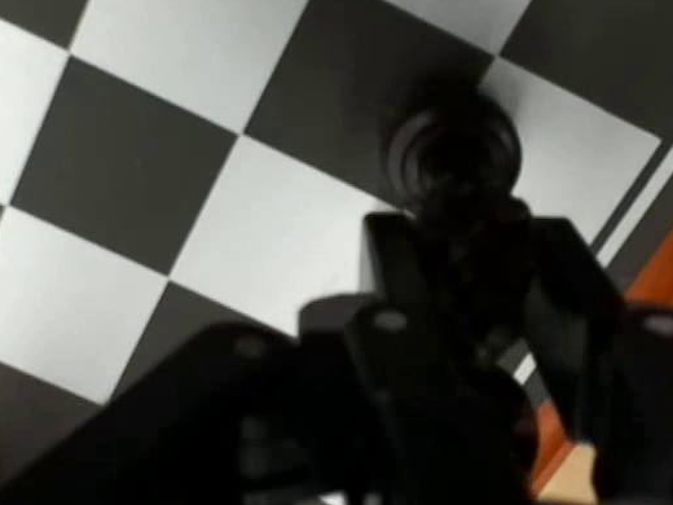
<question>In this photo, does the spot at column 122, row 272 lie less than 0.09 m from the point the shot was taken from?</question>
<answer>No</answer>
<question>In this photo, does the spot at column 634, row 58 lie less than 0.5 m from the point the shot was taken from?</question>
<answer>Yes</answer>
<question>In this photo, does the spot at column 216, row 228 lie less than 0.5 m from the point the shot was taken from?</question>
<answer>Yes</answer>
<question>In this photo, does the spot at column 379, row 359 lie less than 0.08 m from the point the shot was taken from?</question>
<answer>No</answer>
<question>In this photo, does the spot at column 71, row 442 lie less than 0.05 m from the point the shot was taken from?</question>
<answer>No</answer>
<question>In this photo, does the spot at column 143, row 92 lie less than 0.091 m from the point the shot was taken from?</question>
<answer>No</answer>
